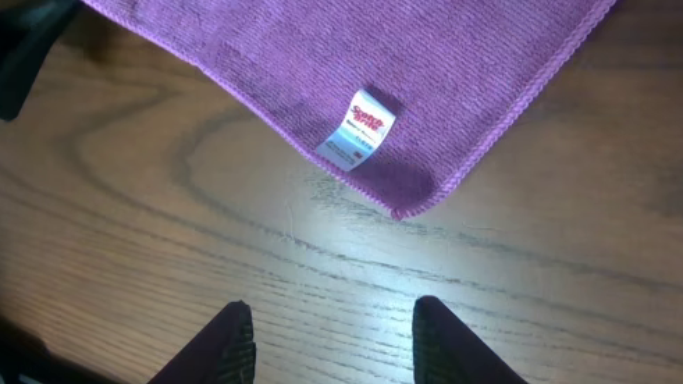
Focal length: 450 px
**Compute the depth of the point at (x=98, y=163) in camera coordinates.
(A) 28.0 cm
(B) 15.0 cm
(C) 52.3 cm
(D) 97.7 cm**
A

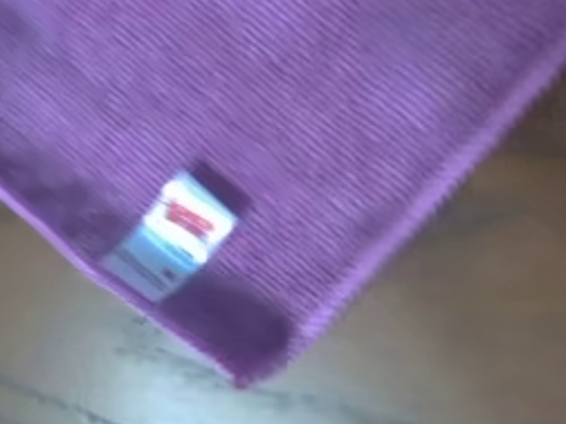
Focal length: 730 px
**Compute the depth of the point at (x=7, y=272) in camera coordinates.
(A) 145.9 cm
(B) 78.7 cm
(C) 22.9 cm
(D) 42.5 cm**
C

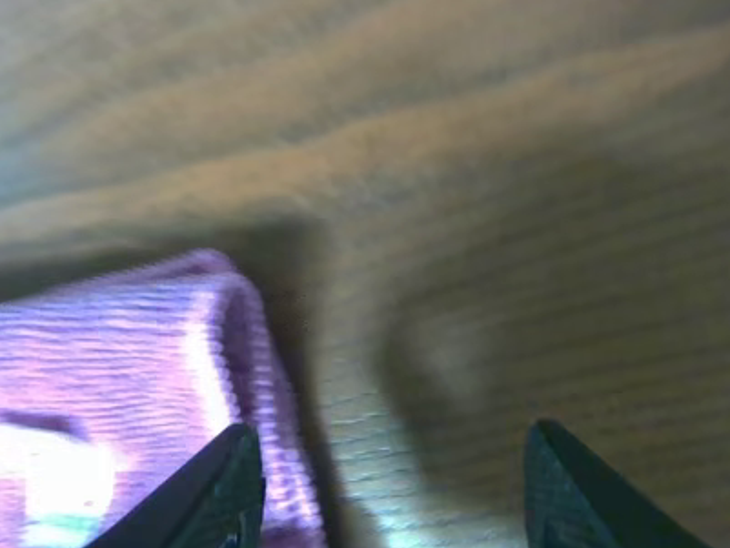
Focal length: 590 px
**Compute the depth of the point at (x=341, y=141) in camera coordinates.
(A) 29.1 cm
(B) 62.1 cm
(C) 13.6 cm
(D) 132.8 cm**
C

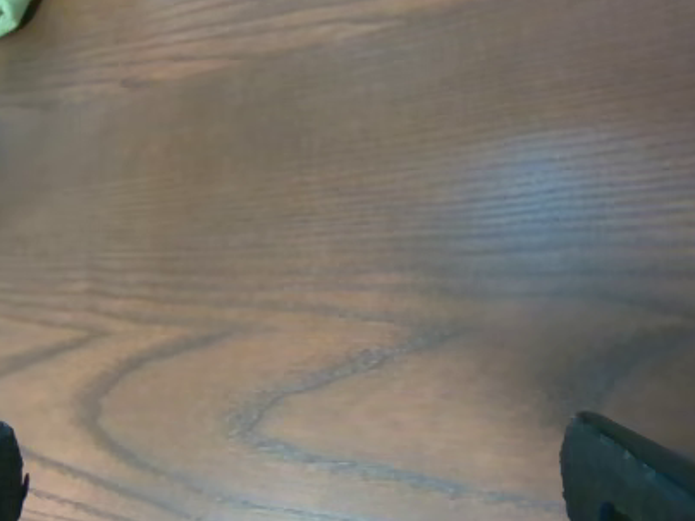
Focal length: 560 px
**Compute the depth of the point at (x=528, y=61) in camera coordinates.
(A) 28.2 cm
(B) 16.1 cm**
A

